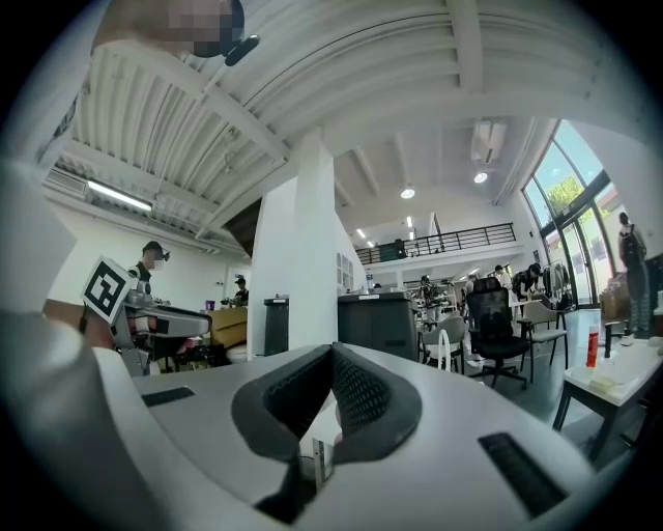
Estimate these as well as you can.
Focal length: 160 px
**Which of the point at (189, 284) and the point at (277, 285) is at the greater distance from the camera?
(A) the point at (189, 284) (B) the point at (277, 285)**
(A)

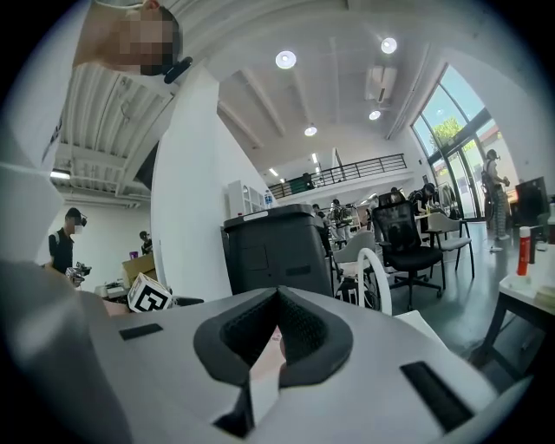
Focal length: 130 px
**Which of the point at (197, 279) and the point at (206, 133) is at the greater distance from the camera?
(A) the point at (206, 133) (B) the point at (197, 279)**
(A)

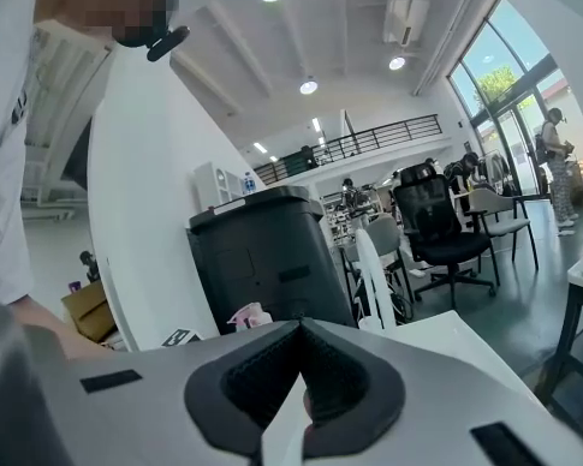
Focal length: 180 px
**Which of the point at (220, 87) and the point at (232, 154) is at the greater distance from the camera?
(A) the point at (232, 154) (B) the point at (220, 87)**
(B)

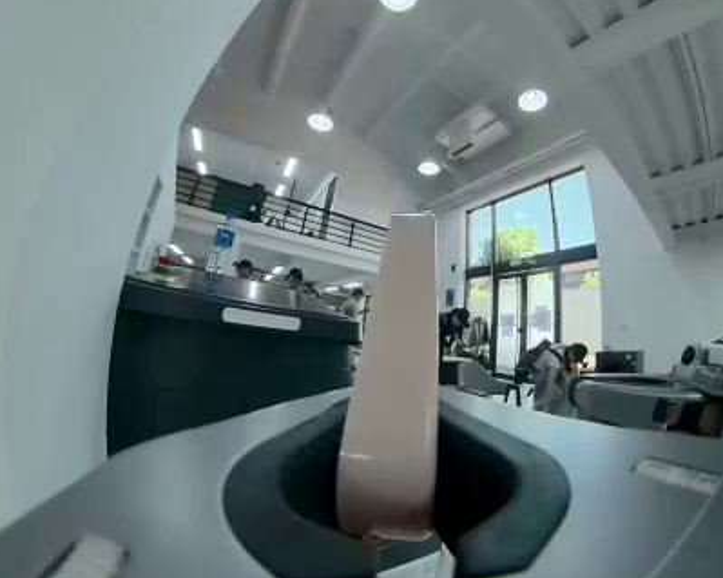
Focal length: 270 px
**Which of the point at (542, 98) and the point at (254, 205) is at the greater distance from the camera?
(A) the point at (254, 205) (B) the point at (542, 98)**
(A)

